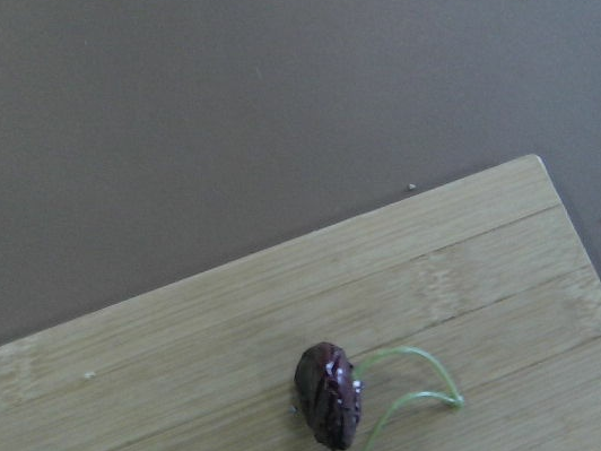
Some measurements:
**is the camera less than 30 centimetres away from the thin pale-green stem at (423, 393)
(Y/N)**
Y

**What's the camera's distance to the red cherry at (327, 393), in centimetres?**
about 14.4 centimetres

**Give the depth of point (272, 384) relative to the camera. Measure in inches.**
about 6.6 inches

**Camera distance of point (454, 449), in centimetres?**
about 16.5 centimetres

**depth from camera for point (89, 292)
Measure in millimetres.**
about 185 millimetres

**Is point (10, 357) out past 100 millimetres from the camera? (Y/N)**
Y

